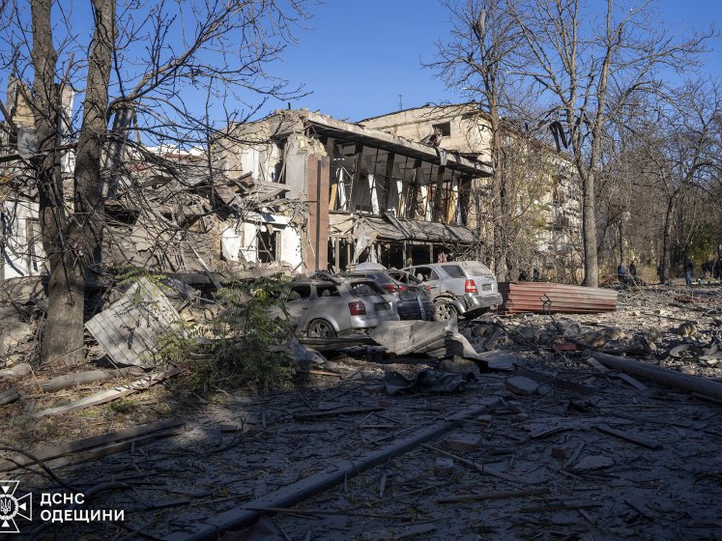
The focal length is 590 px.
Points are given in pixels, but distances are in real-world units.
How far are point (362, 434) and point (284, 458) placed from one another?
3.30ft

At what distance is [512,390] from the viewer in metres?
7.54

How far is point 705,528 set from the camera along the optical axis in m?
3.63

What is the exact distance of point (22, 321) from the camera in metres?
9.75

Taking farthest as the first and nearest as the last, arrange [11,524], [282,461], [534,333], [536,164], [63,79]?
[536,164] > [534,333] > [63,79] > [282,461] > [11,524]

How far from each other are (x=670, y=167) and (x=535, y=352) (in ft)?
90.3

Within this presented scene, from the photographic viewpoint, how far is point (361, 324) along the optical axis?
11363 mm

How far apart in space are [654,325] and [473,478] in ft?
39.6

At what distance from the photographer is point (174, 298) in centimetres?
926

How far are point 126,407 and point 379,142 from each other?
2146cm

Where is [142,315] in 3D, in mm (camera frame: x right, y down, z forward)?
(-3003, 618, 8189)

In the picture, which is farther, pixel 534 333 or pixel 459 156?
pixel 459 156

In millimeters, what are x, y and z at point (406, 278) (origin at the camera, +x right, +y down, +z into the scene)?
(1282, 231, 16551)

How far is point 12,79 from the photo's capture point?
348 inches

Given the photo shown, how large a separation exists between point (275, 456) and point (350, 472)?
0.85m

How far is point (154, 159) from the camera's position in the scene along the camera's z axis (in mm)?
7870

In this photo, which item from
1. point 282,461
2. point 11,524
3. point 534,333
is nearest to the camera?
point 11,524

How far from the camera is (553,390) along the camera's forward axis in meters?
7.73

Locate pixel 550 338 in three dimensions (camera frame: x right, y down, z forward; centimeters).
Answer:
(373, 134, 1151)

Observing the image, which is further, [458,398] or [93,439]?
[458,398]

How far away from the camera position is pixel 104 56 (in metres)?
8.44

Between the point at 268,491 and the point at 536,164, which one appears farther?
the point at 536,164

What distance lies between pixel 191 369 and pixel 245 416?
1560 millimetres
